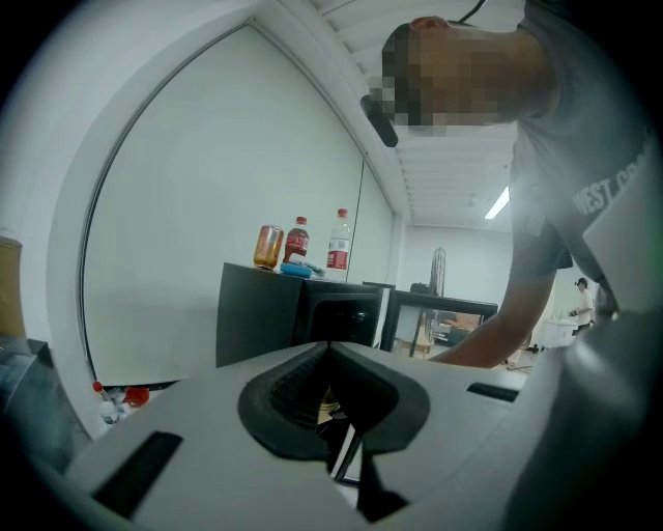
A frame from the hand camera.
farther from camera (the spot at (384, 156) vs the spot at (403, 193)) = spot at (403, 193)
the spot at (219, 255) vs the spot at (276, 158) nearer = spot at (219, 255)
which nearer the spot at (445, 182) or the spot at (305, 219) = spot at (305, 219)
